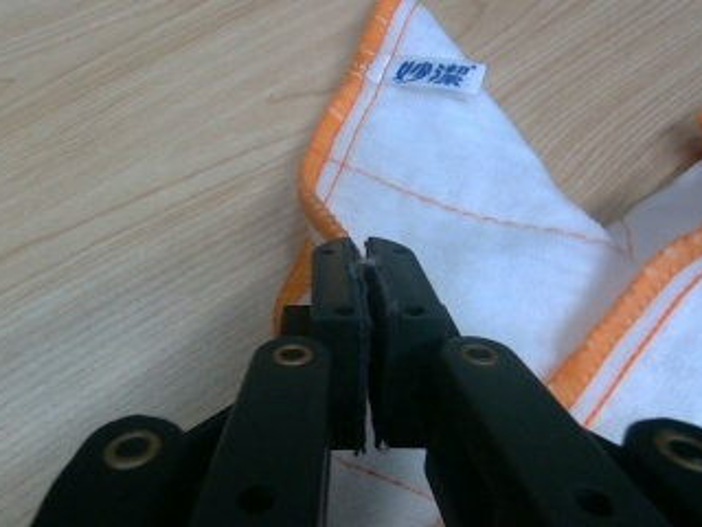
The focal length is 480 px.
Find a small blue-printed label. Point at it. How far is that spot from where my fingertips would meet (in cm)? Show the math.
Where the fingertips would meet: pixel (354, 295), depth: about 11.4 cm
Small blue-printed label: pixel (439, 73), depth: about 14.8 cm
Forward = object depth - fingertip depth = 14.8 - 11.4 = 3.4 cm
Right of the fingertips: about 3.0 cm
Down from the fingertips: about -6.7 cm
Total distance = sqrt(forward^2 + right^2 + down^2) = sqrt(3.4^2 + 3.0^2 + (-6.7)^2) = 8.1 cm
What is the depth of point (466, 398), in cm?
6.3
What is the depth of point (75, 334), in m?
0.128
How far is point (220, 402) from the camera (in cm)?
12.3
